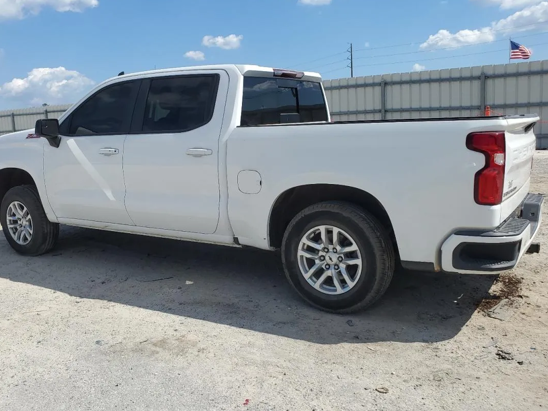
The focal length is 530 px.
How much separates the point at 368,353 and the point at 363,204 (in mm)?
1159

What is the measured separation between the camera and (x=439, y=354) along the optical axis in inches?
135

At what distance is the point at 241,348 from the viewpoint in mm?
3563

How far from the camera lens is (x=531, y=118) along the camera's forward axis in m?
4.11

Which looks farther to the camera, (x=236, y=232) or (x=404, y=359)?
(x=236, y=232)

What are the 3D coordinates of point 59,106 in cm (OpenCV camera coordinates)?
(-1221, -564, 2939)

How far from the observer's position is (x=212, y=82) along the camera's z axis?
4.69m

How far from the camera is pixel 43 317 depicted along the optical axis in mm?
4179

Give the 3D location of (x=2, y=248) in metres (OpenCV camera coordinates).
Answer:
(-3.41, 0.54, 6.50)

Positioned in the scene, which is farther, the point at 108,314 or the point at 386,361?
the point at 108,314

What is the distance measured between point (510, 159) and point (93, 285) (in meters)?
3.77

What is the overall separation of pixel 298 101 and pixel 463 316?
266cm

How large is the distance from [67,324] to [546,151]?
661 inches

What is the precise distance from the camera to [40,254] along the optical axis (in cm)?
601

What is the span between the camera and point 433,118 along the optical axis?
3605 mm

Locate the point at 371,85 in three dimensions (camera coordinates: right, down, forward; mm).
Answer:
(3874, -4746, 20893)

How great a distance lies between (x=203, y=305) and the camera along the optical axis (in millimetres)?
4393

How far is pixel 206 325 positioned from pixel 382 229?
1491 millimetres

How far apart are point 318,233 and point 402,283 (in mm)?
1191

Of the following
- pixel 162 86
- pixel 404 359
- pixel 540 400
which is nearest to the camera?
pixel 540 400

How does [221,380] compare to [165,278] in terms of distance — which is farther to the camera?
[165,278]

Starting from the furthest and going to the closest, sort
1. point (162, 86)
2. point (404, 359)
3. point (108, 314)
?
point (162, 86) → point (108, 314) → point (404, 359)

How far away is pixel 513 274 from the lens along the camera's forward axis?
4891mm
